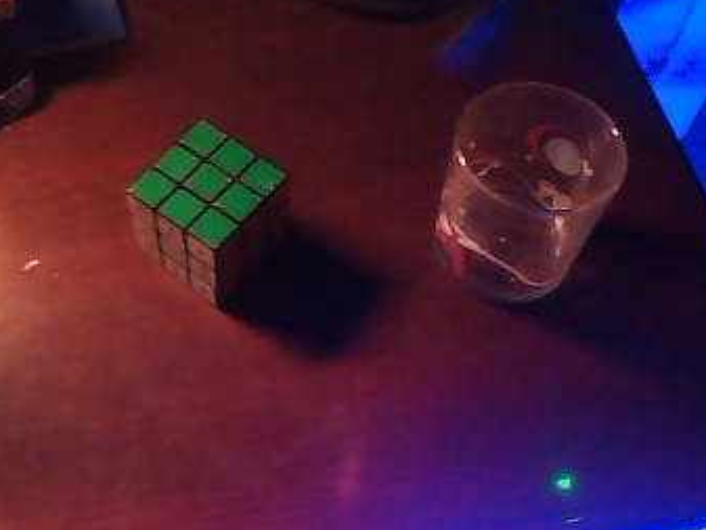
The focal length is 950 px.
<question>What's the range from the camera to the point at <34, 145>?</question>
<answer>That's 0.537 metres.</answer>
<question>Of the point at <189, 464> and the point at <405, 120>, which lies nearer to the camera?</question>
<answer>The point at <189, 464>, I think.</answer>
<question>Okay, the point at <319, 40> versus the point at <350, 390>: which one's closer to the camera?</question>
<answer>The point at <350, 390>, it seems.</answer>
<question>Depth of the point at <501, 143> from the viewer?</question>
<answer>Somewhere near 0.479 metres.</answer>
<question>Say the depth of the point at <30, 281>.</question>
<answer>0.493 metres from the camera.</answer>
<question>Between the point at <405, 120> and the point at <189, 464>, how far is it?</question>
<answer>It's about 0.239 metres.</answer>
